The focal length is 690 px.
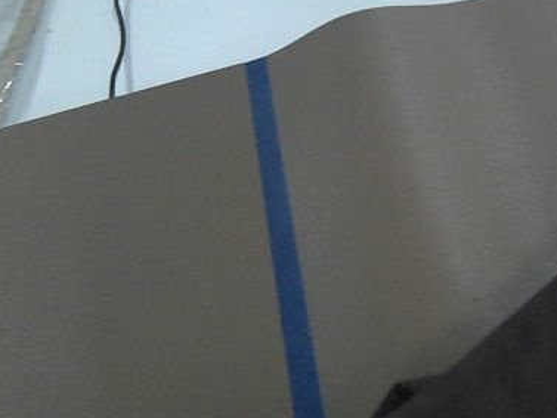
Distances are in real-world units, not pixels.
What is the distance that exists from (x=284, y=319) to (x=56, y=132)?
13.8 cm

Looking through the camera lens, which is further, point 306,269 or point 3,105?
point 3,105

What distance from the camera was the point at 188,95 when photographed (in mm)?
308

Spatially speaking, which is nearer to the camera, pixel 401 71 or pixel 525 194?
pixel 525 194

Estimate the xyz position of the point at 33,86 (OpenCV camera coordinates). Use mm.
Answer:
(-160, -81, 463)

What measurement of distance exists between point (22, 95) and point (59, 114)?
0.162m

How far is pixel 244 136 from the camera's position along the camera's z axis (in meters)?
0.292

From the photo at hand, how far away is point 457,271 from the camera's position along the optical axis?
0.248 meters

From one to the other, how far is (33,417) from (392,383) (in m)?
0.127

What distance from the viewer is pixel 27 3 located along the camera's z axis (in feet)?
1.659

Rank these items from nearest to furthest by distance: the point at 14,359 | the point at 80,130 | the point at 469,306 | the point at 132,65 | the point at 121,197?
the point at 469,306, the point at 14,359, the point at 121,197, the point at 80,130, the point at 132,65

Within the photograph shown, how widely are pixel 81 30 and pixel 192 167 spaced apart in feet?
0.791

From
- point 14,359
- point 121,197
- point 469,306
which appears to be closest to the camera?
point 469,306

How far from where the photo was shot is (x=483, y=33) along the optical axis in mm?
292

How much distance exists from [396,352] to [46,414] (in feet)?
0.411

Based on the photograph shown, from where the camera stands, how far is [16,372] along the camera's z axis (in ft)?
0.871

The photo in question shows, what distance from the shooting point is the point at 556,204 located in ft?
0.823

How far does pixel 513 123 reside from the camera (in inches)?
10.60

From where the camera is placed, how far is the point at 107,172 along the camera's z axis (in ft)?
0.976

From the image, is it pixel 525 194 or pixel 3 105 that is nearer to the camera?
pixel 525 194

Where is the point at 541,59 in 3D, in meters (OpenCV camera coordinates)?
(0.111, -0.063, 0.280)

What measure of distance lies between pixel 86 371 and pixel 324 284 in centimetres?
9.1

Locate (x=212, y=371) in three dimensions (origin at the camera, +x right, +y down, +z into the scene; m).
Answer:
(-0.023, 0.057, 0.250)
